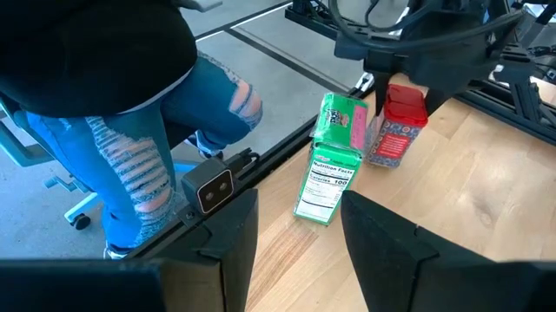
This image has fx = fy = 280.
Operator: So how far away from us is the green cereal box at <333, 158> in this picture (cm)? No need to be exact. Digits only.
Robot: 23
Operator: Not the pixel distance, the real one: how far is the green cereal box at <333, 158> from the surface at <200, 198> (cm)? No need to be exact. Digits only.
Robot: 14
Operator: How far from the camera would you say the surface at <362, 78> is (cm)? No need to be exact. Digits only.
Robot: 49
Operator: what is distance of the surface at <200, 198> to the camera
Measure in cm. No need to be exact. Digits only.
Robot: 28
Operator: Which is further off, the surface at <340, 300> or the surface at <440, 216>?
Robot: surface at <440, 216>
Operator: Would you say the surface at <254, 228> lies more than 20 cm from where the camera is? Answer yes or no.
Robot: No
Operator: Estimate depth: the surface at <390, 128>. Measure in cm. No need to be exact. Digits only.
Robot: 33
